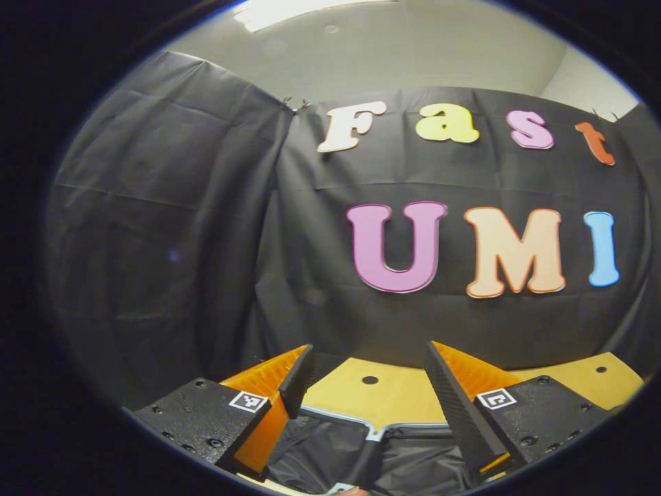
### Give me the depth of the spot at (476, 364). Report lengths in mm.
The spot at (476, 364) sits about 88 mm away.

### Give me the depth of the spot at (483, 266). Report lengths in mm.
The spot at (483, 266) sits about 510 mm away.

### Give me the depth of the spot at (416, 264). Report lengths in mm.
The spot at (416, 264) sits about 601 mm away.

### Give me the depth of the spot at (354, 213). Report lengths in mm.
The spot at (354, 213) sits about 709 mm away.

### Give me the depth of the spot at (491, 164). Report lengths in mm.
The spot at (491, 164) sits about 513 mm away.

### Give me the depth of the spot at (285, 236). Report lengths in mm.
The spot at (285, 236) sits about 861 mm away.

